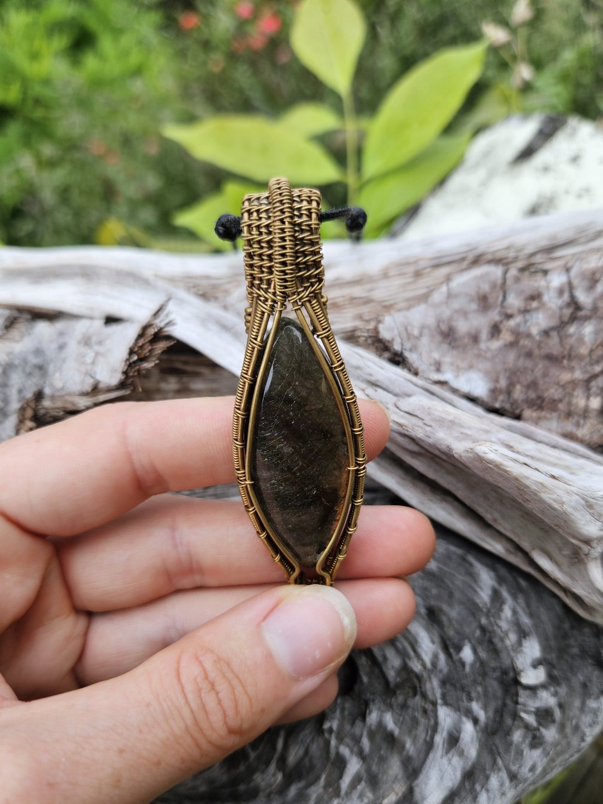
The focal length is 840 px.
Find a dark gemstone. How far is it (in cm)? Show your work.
Location: (299, 446)
Opposite edges: (290, 318), (306, 564)
Span in the image = √((306 − 290)² + (564 − 318)²) = 247 px
Physical span ≈ 4.6 cm
Depth = focal length × physical span ÷ span in the image = 840 × 4.6 ÷ 247 = 15.6 cm
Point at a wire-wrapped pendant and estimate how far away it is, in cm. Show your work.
Location: (293, 394)
Opposite edges: (277, 178), (310, 580)
Span in the image = √((310 − 277)² + (580 − 178)²) = 403 px
Physical span ≈ 7.5 cm
Depth = focal length × physical span ÷ span in the image = 840 × 7.5 ÷ 403 = 15.6 cm
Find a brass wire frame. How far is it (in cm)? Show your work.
Location: (268, 297)
Opposite edges: (274, 181), (310, 579)
Span in the image = √((310 − 274)² + (579 − 181)²) = 400 px
Physical span ≈ 7.3 cm
Depth = focal length × physical span ÷ span in the image = 840 × 7.3 ÷ 400 = 15.3 cm
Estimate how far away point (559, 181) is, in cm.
21.2
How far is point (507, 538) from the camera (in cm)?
17.2
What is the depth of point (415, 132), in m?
0.213
